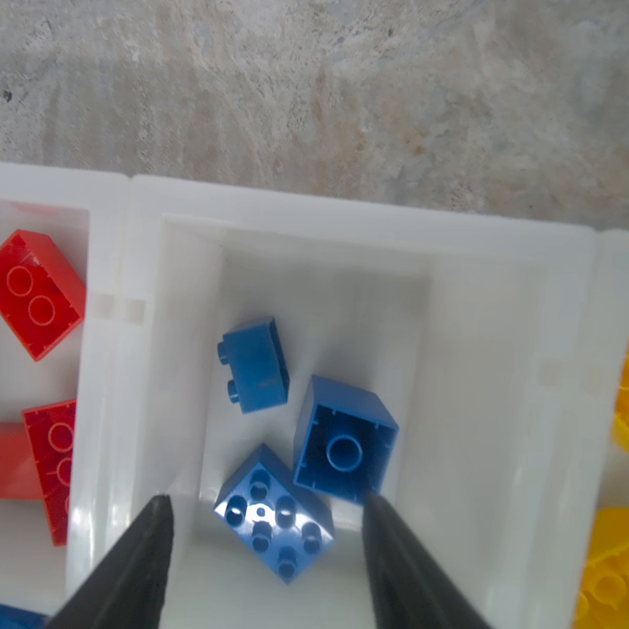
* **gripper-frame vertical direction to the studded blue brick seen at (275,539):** down
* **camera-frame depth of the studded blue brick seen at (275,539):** 16 centimeters
